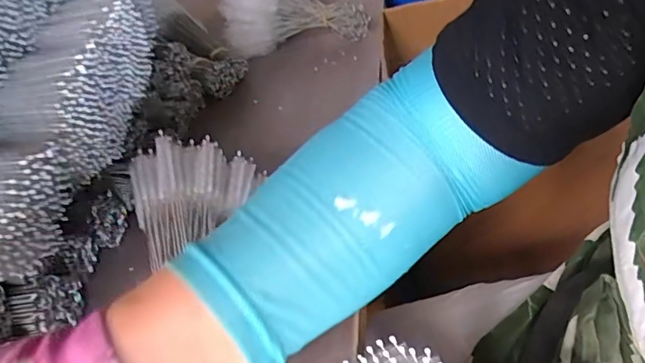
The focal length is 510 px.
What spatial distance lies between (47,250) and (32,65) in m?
0.16

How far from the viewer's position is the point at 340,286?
9.56 inches

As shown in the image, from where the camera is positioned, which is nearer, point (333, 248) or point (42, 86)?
point (333, 248)

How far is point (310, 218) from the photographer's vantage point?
0.24m

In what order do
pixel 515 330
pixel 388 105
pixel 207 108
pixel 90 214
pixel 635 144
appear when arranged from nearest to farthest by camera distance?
pixel 635 144 < pixel 388 105 < pixel 515 330 < pixel 90 214 < pixel 207 108

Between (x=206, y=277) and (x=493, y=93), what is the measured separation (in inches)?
5.89

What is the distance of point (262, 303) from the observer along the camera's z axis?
22.7cm

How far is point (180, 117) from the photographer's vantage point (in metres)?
0.66

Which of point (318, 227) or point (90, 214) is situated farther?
point (90, 214)

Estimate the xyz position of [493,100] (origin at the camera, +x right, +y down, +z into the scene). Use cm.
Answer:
(7.9, -3.7, 23.1)

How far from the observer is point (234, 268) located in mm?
227

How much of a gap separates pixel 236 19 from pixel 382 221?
643 mm

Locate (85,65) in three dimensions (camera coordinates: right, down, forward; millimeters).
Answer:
(-181, -89, 453)

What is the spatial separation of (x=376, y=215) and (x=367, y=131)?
0.150 feet

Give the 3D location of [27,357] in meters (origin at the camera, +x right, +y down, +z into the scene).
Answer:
(-0.105, 0.065, 0.203)

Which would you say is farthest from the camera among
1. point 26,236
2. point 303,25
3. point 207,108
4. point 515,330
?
point 303,25

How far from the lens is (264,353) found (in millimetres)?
230

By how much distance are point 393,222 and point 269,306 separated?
0.07 meters

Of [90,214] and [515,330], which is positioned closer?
[515,330]

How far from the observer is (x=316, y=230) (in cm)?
23.6

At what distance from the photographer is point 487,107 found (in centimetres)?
23.3

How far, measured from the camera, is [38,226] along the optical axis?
37.8 centimetres

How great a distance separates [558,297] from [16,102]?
436 mm
